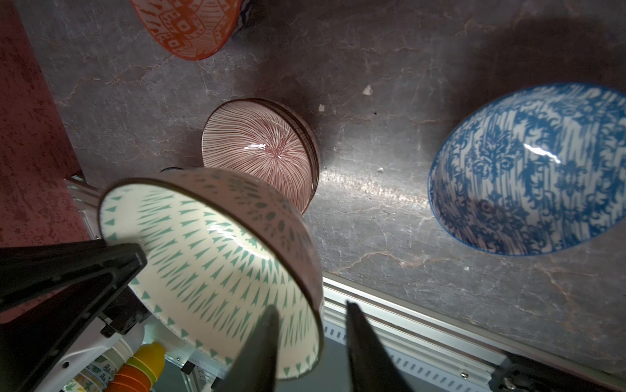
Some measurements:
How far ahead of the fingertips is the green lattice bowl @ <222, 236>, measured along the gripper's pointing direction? ~5.9 cm
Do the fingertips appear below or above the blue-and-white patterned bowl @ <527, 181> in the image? below
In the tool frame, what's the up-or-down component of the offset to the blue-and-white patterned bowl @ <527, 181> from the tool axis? up 1.2 cm
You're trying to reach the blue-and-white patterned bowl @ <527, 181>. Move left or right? right
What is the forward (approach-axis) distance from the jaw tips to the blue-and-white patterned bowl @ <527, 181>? ~10.9 cm
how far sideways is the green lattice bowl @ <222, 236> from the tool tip left 6.0 cm
